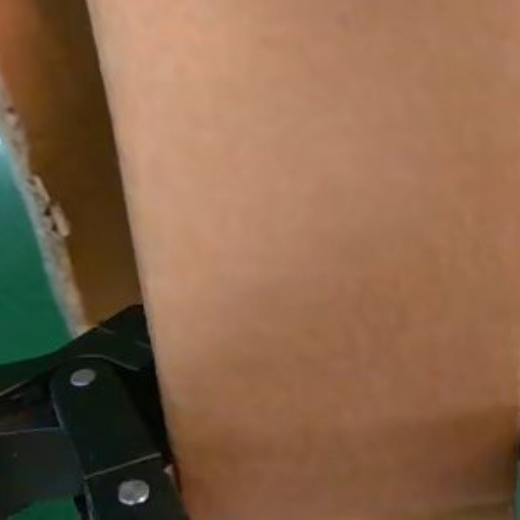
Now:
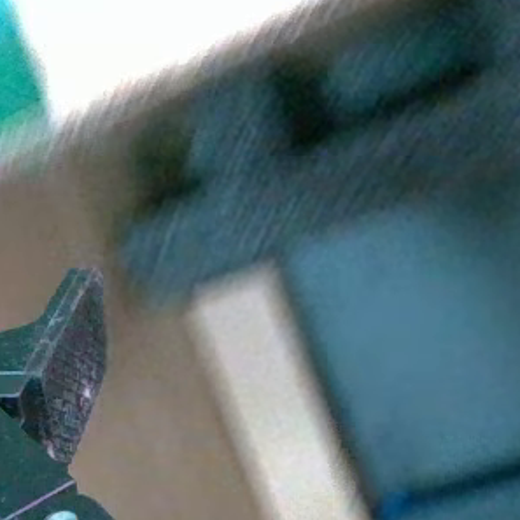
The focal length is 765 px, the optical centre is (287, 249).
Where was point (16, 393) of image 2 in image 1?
on the gripper
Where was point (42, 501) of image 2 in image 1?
on the gripper
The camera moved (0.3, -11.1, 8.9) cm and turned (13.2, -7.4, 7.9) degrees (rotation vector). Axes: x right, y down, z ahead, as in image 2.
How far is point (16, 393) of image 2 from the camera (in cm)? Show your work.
Same point in image 1: it moves with the camera, so can't triangulate
Depth by eye ≈ 11.5 cm
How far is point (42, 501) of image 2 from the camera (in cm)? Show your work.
Same point in image 1: it moves with the camera, so can't triangulate
Depth by eye ≈ 9.1 cm
